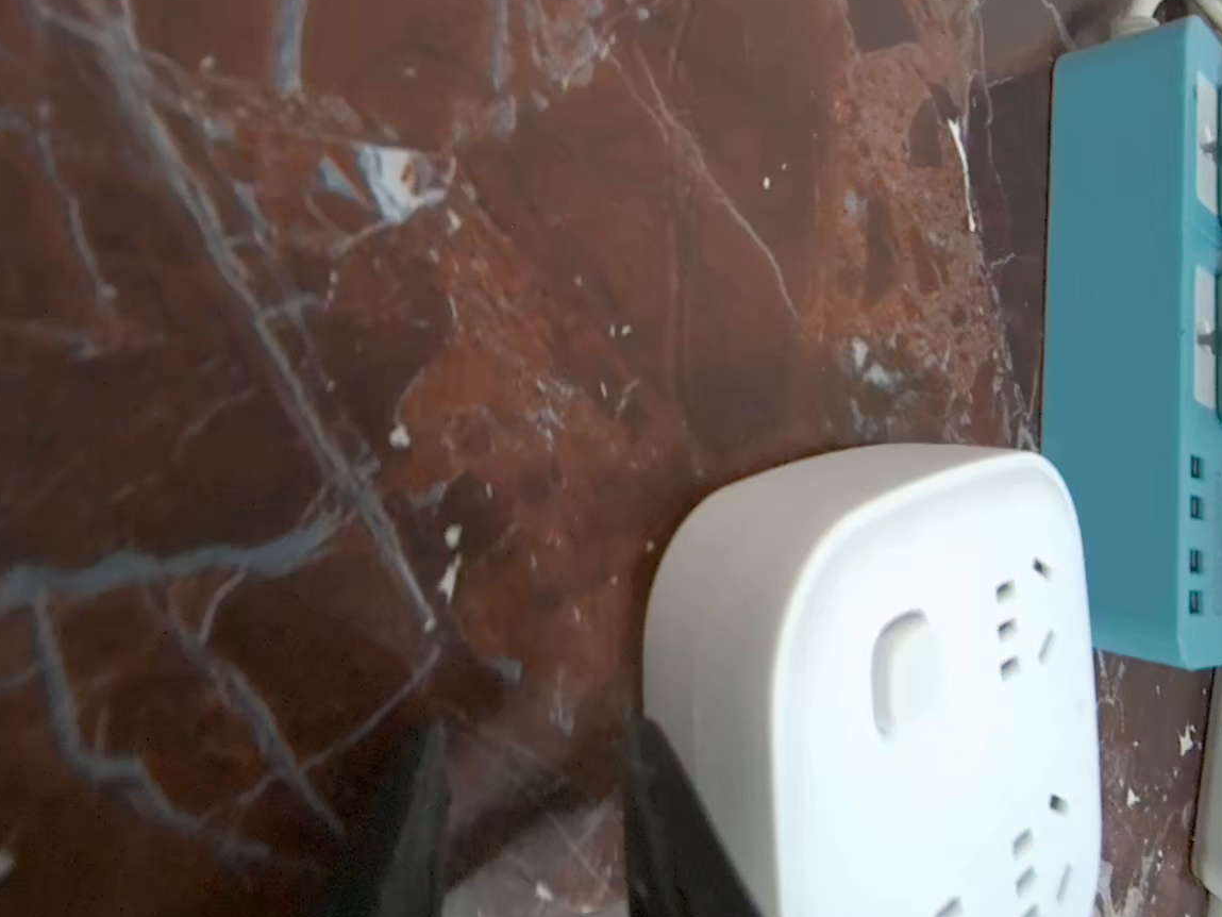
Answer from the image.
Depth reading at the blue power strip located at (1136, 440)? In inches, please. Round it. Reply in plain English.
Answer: Looks like 7 inches.
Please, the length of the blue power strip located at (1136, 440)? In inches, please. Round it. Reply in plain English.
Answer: Maybe 6 inches.
